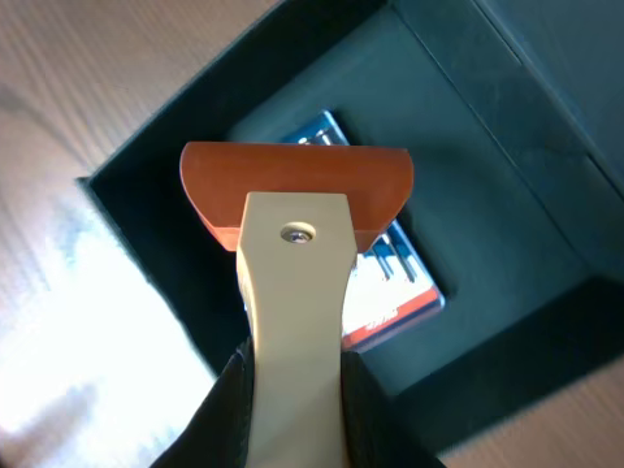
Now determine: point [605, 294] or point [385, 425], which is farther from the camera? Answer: point [605, 294]
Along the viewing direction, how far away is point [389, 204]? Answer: approx. 12.2 centimeters
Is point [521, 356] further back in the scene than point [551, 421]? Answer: no
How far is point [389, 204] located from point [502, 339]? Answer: approx. 16.6 centimeters
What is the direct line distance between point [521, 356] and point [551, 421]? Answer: approx. 7.3 centimeters
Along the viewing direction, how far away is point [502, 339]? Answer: approx. 24.6 centimeters
